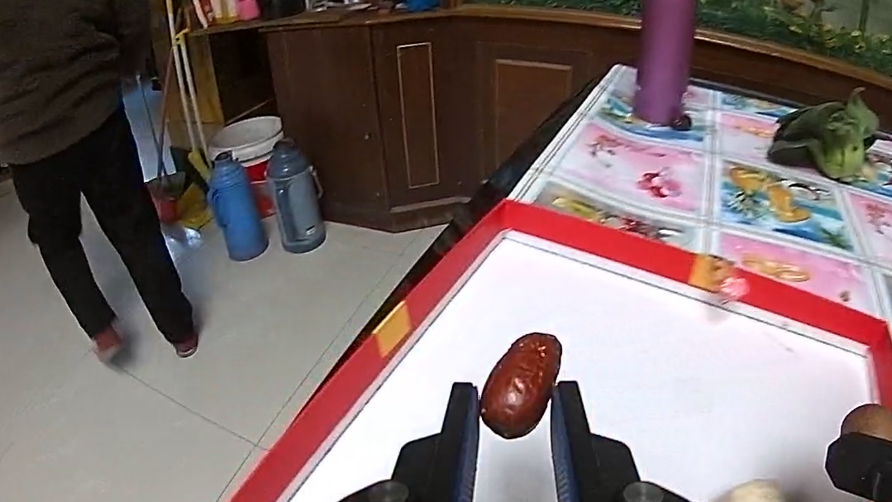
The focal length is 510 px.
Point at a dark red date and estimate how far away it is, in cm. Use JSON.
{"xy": [517, 389], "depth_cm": 11.1}
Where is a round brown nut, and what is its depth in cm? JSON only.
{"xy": [871, 418], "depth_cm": 12.5}
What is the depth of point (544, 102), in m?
1.396
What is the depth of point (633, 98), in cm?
56.1
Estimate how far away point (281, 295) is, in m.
1.417
